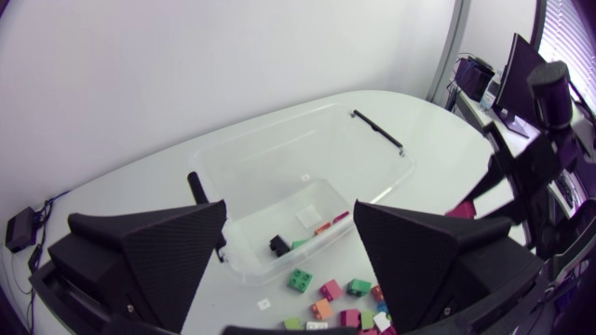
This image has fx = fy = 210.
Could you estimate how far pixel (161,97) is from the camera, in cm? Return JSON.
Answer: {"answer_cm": 45}
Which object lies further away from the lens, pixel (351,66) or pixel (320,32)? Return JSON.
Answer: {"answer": "pixel (351,66)"}
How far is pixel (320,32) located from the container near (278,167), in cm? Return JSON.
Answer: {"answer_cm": 46}
